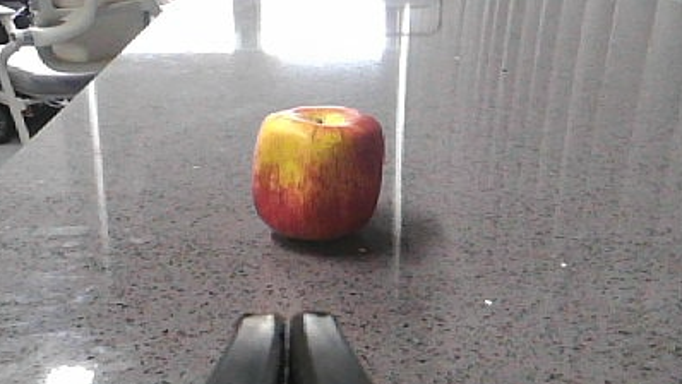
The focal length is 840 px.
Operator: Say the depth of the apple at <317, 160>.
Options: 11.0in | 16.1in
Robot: 16.1in
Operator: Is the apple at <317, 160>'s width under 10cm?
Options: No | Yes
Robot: Yes
